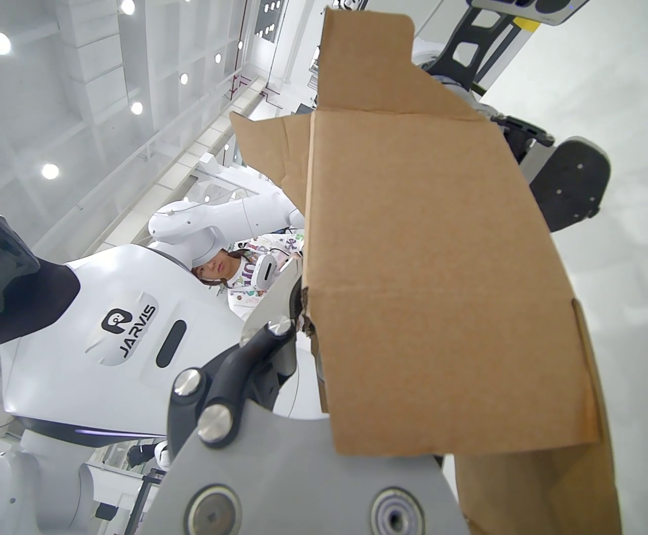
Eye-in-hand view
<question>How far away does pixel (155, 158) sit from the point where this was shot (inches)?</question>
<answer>195.9 in from the camera.</answer>
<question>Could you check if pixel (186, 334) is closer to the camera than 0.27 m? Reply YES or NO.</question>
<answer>NO</answer>
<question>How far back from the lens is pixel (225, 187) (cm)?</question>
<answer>Approximately 547.2 cm.</answer>
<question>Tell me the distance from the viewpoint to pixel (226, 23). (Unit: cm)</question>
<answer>518.3 cm from the camera.</answer>
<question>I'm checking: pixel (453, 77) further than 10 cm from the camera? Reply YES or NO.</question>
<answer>YES</answer>
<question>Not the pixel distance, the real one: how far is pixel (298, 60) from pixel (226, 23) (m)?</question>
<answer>~1.787 m</answer>
